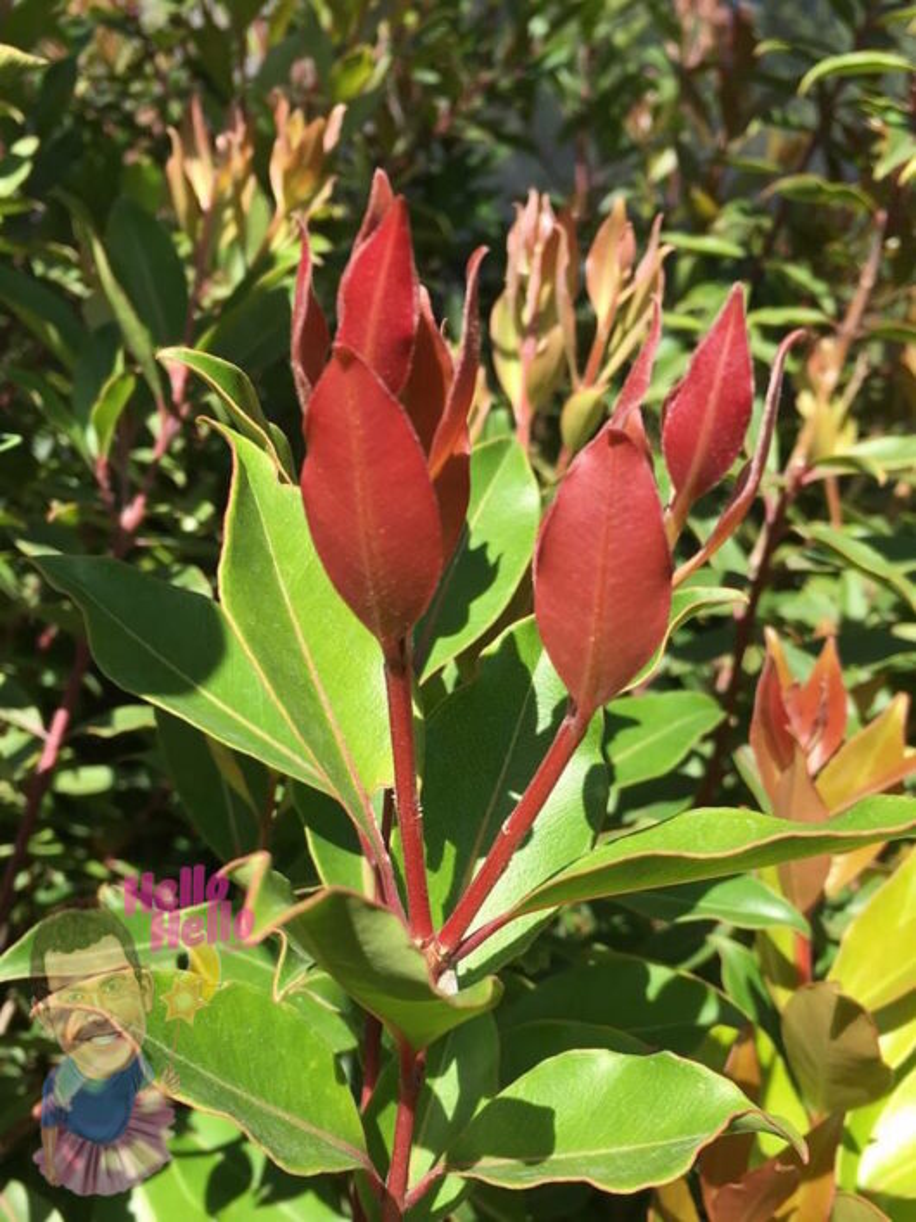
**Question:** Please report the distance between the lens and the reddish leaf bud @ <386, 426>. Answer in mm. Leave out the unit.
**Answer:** 285

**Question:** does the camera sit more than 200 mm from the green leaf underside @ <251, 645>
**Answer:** Yes.

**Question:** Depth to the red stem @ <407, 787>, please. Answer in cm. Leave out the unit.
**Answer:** 32.1

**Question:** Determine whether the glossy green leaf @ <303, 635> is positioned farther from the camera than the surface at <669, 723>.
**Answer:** No.

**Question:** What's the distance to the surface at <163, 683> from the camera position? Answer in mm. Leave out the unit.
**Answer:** 361

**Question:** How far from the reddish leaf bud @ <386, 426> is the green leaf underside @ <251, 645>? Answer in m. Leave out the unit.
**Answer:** 0.074

